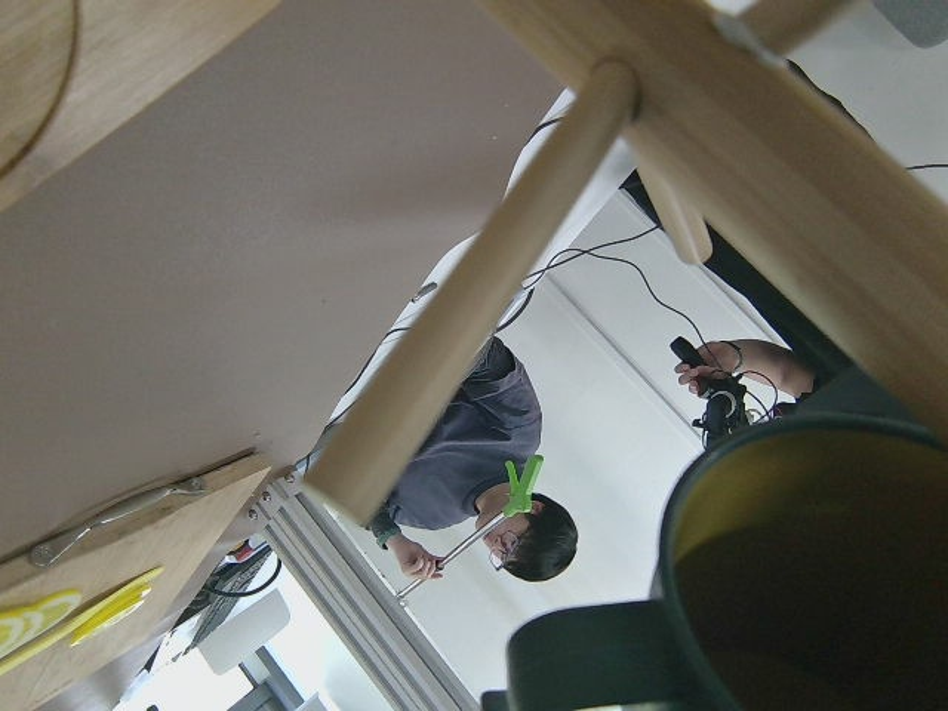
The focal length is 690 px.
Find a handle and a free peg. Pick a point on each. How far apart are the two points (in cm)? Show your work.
Handle: at (591, 651), depth: about 11.3 cm
Free peg: at (476, 283), depth: about 10.4 cm
Offset across the image: about 6.2 cm
Depth offset = 11.3 - 10.4 = 0.9 cm
Distance = sqrt(offset across the image^2 + depth offset^2) = sqrt(6.2^2 + 0.9^2) = 6.3 cm
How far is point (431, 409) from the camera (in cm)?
10.0
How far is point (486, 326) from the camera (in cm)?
10.5
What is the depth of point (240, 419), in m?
0.469
